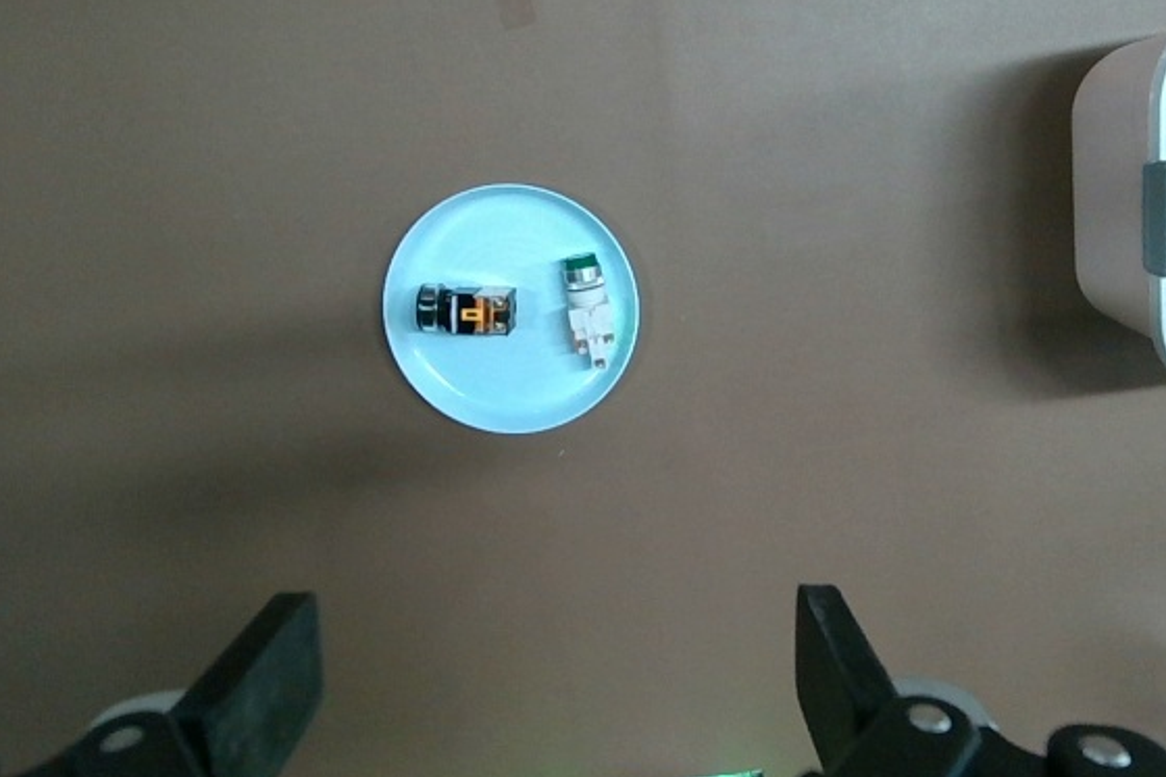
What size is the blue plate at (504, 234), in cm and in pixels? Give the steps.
Actual span ≈ 18.5 cm
Edges: (384, 308), (638, 308)
Span in the image = 638 − 384 = 254 px
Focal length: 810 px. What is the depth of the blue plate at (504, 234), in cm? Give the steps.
Depth = focal length × actual span ÷ span in the image = 810 × 18.5 ÷ 254 = 59.0 cm
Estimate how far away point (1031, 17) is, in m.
0.56
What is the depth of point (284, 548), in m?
0.64
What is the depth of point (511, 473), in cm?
62.6
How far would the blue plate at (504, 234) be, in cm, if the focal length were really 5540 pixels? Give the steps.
Depth = focal length × actual span ÷ span in the image = 5540 × 18.5 ÷ 254 = 403.5 cm
